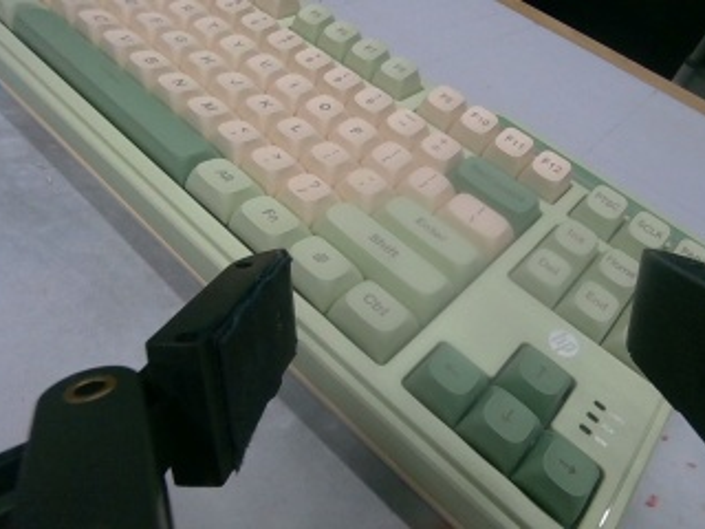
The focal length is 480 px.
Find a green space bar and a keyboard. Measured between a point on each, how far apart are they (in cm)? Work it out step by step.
Green space bar: pixel (164, 137), depth ≈ 16.7 cm
Keyboard: pixel (265, 131), depth ≈ 18.7 cm
Gap across the image ≈ 3.0 cm
Depth gap = 18.7 − 16.7 = 2.0 cm
Distance = √(gap across the image² + depth gap²) = √(3.0² + 2.0²) = 3.6 cm
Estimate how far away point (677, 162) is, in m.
0.316
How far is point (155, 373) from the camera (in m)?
0.065
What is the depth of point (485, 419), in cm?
12.6
